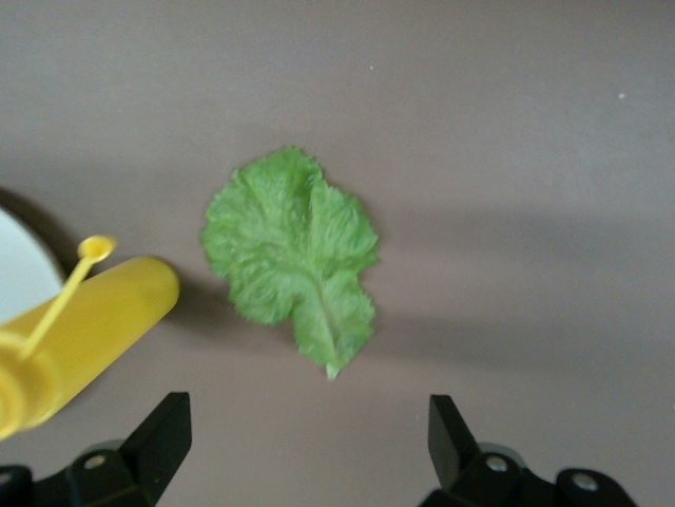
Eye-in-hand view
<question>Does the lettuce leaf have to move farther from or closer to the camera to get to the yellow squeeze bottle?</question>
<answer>closer</answer>
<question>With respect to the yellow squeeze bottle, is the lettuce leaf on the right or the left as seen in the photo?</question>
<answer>right</answer>
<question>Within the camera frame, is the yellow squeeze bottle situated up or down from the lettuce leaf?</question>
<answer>down</answer>
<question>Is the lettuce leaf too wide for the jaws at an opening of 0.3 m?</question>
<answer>nope</answer>
